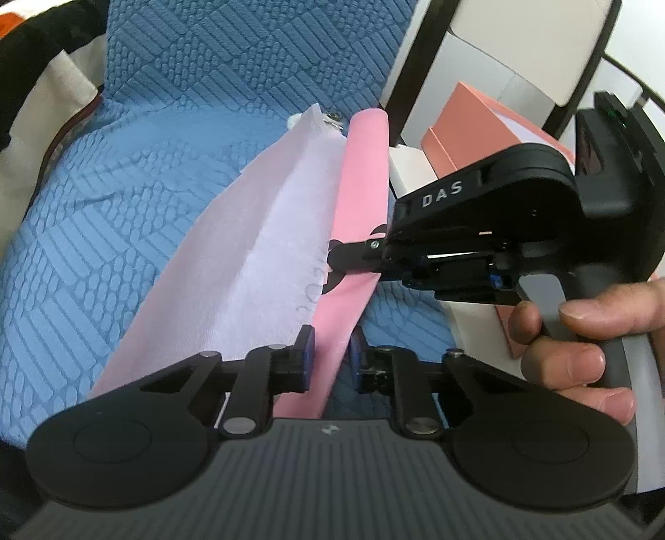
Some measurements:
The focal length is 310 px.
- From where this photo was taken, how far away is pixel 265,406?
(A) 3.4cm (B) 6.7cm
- (B)
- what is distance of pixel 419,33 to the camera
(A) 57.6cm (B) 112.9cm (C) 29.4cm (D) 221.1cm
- (C)
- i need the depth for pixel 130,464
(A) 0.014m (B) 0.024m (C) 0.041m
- (C)
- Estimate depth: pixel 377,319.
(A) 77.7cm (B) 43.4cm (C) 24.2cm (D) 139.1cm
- (C)
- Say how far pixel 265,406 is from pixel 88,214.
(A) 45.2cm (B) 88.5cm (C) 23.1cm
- (C)
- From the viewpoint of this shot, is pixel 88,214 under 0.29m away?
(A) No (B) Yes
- (B)
